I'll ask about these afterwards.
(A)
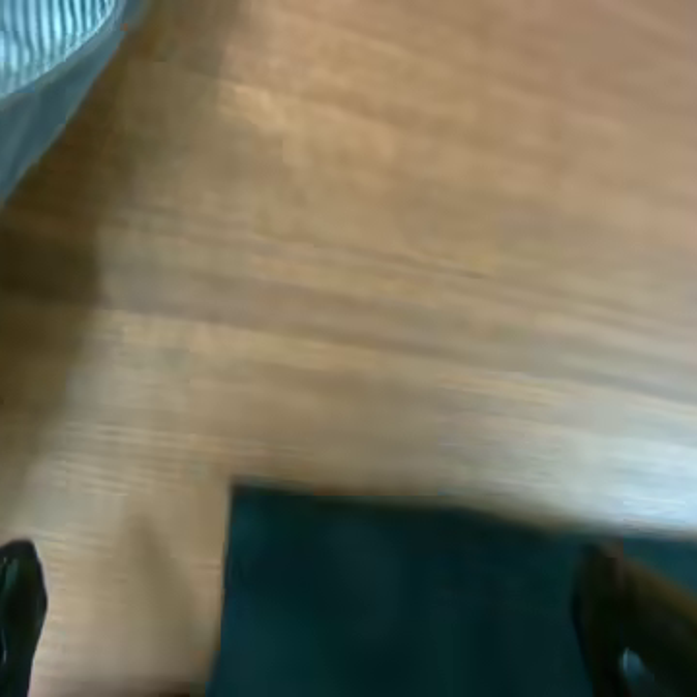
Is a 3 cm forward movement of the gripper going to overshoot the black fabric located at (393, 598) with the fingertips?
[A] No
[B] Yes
A
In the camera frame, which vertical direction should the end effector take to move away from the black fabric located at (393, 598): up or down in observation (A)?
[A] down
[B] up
B
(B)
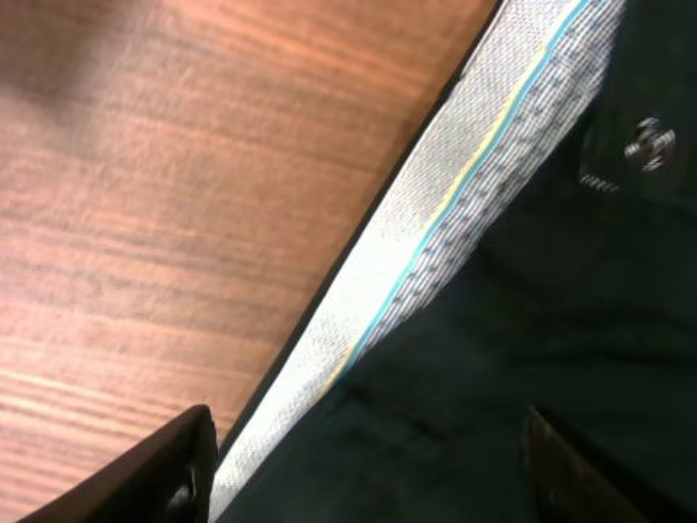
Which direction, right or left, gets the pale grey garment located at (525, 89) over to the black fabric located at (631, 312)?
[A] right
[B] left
A
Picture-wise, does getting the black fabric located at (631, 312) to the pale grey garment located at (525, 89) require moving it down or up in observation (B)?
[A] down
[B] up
B
